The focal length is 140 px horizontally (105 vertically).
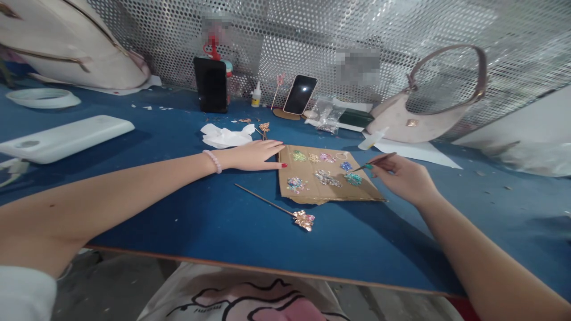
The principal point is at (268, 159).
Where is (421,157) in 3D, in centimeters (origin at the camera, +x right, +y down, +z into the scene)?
(49.5, -0.8, 45.4)

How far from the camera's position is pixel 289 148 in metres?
0.34

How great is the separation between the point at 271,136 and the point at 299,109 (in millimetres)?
224

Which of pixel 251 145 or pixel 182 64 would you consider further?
pixel 182 64

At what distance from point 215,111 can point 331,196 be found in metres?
0.44

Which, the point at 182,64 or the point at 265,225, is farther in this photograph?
the point at 182,64

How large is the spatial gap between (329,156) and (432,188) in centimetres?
17.6

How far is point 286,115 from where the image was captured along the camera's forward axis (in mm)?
508

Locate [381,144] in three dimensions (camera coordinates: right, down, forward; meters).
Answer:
(0.366, -0.061, 0.453)

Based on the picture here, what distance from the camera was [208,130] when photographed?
319 mm

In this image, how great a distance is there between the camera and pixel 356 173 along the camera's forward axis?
31.5cm

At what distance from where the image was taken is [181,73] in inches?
19.22

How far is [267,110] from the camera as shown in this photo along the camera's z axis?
0.51 m

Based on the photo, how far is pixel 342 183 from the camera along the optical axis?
27.8cm

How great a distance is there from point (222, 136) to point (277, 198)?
200 millimetres

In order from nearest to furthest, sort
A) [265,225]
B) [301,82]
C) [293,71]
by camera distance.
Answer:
[265,225] → [301,82] → [293,71]

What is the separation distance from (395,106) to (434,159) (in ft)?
0.89

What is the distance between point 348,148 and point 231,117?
1.203 ft

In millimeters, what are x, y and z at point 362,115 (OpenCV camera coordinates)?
(335, -208, 497)

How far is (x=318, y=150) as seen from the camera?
1.174 feet

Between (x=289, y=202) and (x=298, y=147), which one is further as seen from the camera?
(x=298, y=147)

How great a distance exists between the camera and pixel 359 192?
0.878ft

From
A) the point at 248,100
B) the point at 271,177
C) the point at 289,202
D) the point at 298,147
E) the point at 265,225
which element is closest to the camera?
the point at 265,225
